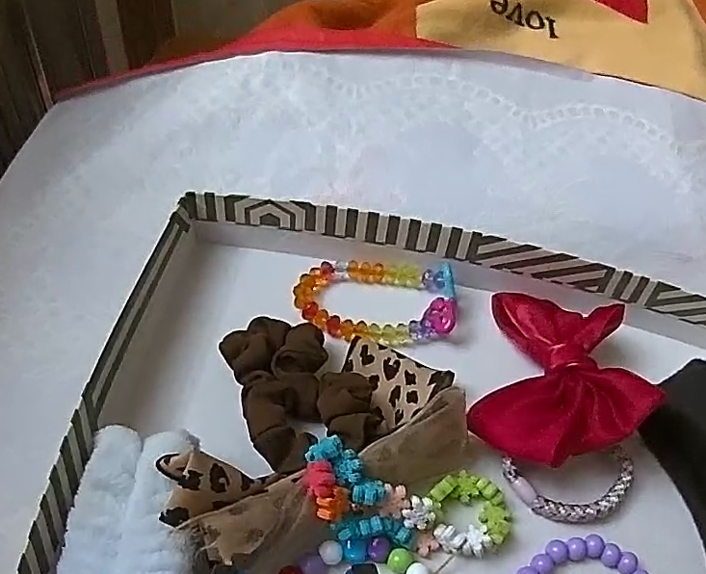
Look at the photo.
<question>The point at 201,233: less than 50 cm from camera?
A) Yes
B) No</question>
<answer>A</answer>
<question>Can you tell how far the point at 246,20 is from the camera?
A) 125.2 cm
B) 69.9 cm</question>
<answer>B</answer>
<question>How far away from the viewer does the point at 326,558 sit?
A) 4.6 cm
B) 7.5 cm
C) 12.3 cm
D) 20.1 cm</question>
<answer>D</answer>
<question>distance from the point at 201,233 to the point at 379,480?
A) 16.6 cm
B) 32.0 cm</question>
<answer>A</answer>
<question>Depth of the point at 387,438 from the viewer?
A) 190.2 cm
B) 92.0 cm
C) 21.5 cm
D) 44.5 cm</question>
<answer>C</answer>
